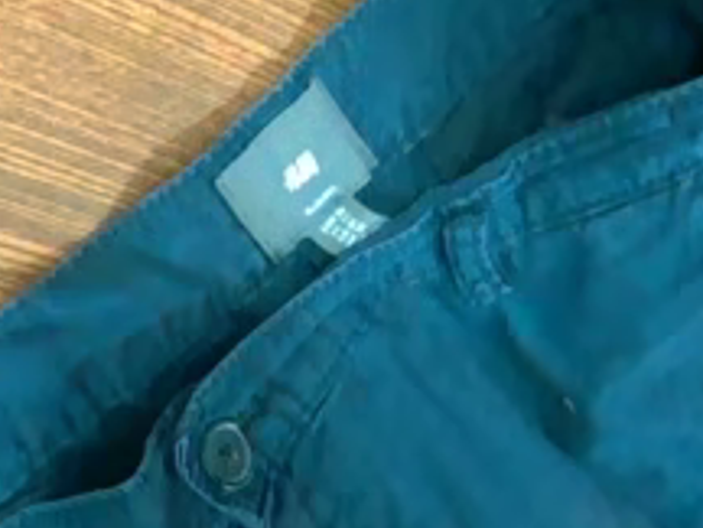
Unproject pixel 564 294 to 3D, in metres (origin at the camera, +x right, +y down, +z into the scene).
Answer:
(0.048, 0.008, 0.261)

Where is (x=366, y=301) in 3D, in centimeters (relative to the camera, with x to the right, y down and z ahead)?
(0.2, 0.9, 24.9)

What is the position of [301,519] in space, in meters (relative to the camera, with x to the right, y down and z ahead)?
(-0.012, 0.059, 0.243)

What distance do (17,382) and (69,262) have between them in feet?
0.10

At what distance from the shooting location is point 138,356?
25.0 cm

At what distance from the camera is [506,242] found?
254 mm

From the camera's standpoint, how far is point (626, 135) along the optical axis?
0.25 metres

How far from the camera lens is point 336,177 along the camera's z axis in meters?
0.27

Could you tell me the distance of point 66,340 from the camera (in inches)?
9.57

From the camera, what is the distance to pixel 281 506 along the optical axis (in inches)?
9.52

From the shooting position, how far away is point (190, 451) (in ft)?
0.77

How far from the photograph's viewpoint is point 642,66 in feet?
0.95

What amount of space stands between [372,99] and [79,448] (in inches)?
4.44

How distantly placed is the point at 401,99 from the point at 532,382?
77mm

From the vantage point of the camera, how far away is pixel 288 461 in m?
0.24

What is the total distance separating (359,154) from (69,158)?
7.3 cm
